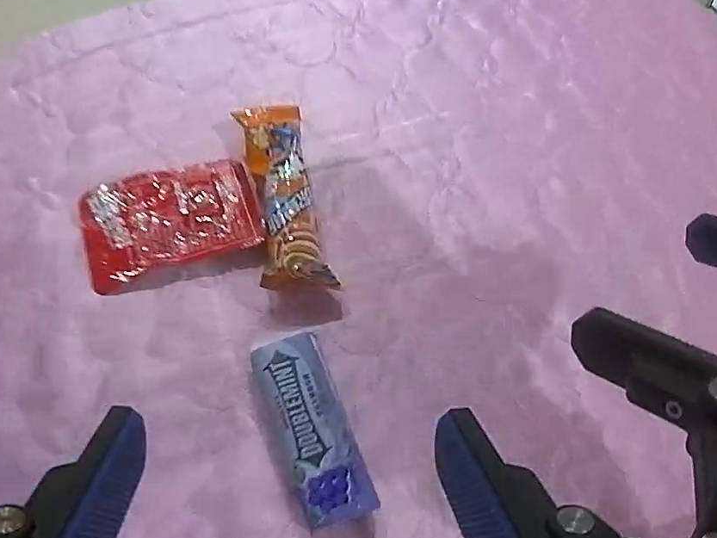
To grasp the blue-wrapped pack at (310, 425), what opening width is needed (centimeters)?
I'd say 3 cm.

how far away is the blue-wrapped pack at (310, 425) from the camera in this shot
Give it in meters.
Looks like 0.20 m.

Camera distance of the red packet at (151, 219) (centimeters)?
About 25 cm.

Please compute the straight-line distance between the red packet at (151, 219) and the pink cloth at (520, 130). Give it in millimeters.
Just about 219 mm.

